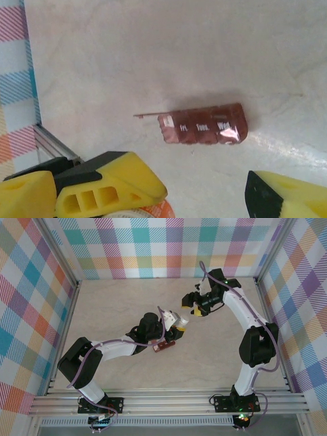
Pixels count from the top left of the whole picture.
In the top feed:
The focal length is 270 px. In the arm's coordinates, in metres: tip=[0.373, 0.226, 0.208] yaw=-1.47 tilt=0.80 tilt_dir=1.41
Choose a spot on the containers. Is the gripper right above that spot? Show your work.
Containers: pixel (204, 124)
Where the gripper would land: (311, 79)
Error right in the picture: about -0.092 m
Error up in the picture: about -0.063 m
Picture right, in the arm's axes = (cos(yaw), sin(yaw)) = (cos(-1.47), sin(-1.47)) = (0.101, -0.995)
Picture up, in the arm's axes = (-sin(yaw), cos(yaw)) = (0.995, 0.101)
Move = error right * picture right + error up * picture up = -0.092 * (0.101, -0.995) + (-0.063) * (0.995, 0.101) = (-0.072, 0.085) m
Goal = tip + move = (0.373, 0.226) + (-0.072, 0.085) = (0.301, 0.311) m
Length of the move = sqrt((-0.072)^2 + 0.085^2) = 0.111 m
Lined up (within 0.02 m)? 0.111 >= 0.02, so no
